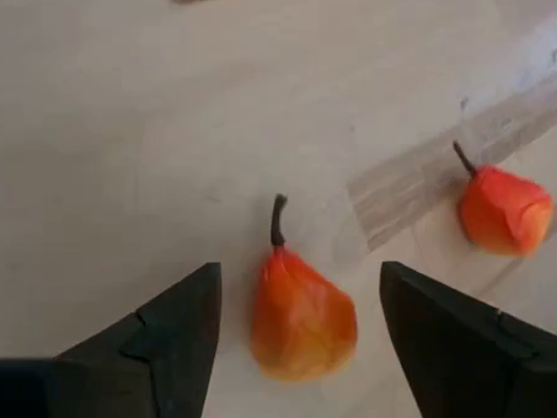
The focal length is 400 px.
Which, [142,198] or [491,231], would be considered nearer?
[142,198]

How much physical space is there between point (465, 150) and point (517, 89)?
4.2 cm

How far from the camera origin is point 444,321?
2.99 inches

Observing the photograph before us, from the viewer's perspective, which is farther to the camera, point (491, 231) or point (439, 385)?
point (491, 231)

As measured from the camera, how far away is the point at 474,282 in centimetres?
16.6

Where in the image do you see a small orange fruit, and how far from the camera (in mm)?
(299,312), 105 mm

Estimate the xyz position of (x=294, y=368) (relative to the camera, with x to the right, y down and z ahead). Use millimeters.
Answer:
(4, 42, 103)

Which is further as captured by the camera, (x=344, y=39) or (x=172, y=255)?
(x=344, y=39)

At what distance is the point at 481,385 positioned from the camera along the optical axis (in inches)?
2.60

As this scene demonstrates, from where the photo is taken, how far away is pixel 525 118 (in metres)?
0.18

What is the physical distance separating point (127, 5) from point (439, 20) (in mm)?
112

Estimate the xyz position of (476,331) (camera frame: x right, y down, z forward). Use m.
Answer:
(0.033, 0.021, 0.068)

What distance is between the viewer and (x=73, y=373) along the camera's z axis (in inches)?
1.49

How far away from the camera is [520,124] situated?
0.573 ft

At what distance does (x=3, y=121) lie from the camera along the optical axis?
85 mm

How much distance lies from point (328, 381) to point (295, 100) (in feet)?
0.30

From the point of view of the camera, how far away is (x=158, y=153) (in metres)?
0.10

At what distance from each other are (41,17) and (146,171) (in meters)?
0.04
